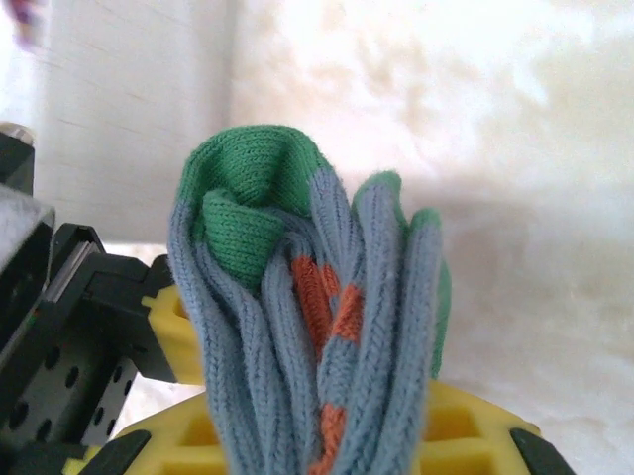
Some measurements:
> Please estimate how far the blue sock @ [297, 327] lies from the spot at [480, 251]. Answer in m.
0.109 meters.
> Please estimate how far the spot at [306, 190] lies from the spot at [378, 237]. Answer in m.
0.024 meters.
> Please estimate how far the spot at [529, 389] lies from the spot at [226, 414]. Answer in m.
0.125 meters.
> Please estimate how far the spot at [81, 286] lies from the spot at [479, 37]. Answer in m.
0.179 meters.
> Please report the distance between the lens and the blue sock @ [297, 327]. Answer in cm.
7.2 centimeters.
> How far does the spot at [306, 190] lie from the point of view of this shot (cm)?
8.6 centimeters.
